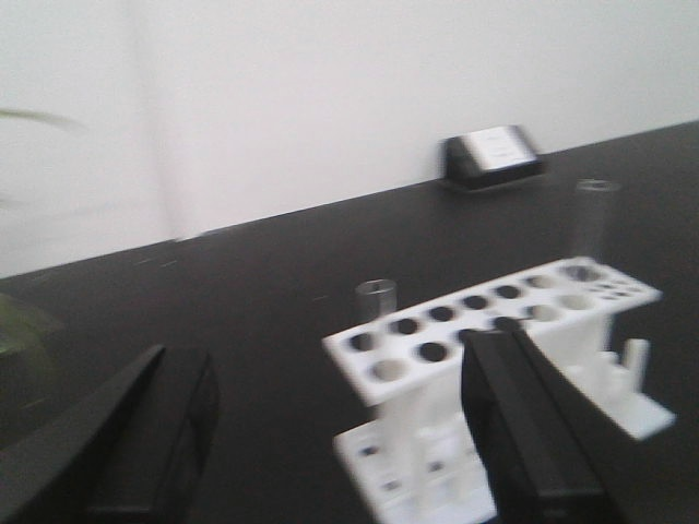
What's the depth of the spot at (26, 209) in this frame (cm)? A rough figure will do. About 71 cm.
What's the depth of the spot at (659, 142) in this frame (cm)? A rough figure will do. About 102 cm.
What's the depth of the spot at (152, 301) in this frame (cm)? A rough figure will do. About 63 cm.
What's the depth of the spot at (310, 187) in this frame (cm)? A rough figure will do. About 86 cm.
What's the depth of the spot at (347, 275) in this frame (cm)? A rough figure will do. About 65 cm.
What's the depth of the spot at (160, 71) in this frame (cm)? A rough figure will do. About 71 cm.
